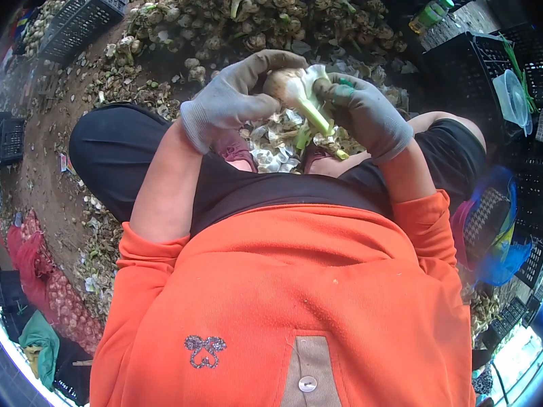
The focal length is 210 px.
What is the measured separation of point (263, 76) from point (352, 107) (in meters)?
0.110

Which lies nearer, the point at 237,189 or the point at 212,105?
the point at 212,105

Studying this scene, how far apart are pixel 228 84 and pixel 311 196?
0.153 m

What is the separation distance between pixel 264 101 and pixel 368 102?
11.4cm

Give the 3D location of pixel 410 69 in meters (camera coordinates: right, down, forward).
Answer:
(0.487, -0.477, 0.502)

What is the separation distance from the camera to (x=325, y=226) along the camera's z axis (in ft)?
0.618

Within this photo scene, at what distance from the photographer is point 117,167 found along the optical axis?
0.721ft

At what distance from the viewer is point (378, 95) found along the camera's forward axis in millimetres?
202

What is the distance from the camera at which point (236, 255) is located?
173 mm

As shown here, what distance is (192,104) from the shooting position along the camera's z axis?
194mm

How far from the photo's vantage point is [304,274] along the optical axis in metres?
0.141

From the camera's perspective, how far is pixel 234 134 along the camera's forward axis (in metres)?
0.543

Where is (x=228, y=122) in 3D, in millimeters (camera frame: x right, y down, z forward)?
(-43, -82, 199)

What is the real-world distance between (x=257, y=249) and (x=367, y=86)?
0.753 feet

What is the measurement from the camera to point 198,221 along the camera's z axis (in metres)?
0.276

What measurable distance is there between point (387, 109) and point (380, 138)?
0.119 feet

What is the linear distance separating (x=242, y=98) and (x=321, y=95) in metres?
0.097

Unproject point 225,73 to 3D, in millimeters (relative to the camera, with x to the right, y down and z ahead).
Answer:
(-49, -140, 190)

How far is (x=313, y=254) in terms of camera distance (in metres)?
0.165
